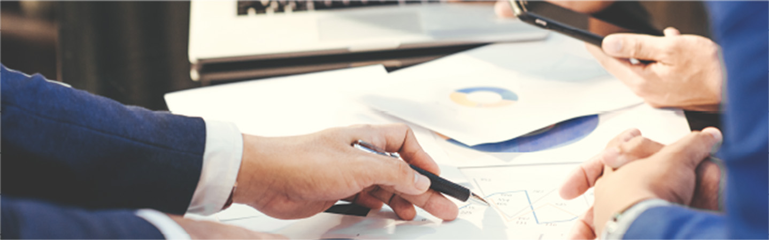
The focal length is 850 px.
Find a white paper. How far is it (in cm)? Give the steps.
Position in the image: (505, 71)
Edges: (361, 99), (622, 83)
Apparent size = √((622 - 361)² + (99 - 83)²) = 261 px
Real size ≈ 27.9 cm
Distance = focal length · real size / apparent size = 850 · 27.9 / 261 = 90.9 cm
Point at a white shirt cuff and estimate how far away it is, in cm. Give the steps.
Position in the image: (217, 167)
Edges: (205, 215), (229, 122)
Apparent size = √((229 - 205)² + (215 - 122)²) = 96 px
Real size ≈ 7.7 cm
Distance = focal length · real size / apparent size = 850 · 7.7 / 96 = 68.2 cm
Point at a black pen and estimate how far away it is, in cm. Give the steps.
Position in the image: (433, 178)
Edges: (355, 141), (489, 204)
Apparent size = √((489 - 355)² + (204 - 141)²) = 148 px
Real size ≈ 12.4 cm
Distance = focal length · real size / apparent size = 850 · 12.4 / 148 = 71.2 cm
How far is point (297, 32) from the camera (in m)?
1.03
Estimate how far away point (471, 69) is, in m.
0.97
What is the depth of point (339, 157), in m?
0.69
